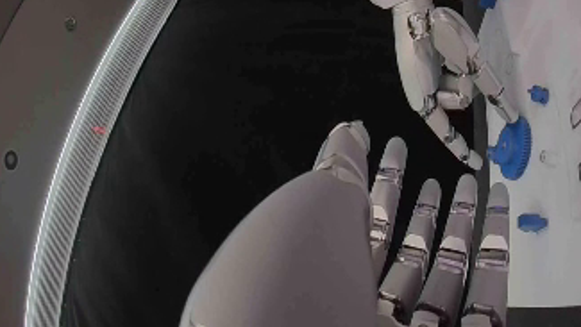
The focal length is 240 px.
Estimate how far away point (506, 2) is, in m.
0.242
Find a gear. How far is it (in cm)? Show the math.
Pixel: (515, 150)
Edge pixels: (509, 124), (509, 179)
Size in the image = 179 - 124 = 55 px
True size ≈ 5.2 cm
Depth = focal length · true size / size in the image = 240 · 5.2 / 55 = 22.7 cm
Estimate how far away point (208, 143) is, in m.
0.795
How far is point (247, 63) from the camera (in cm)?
85.2
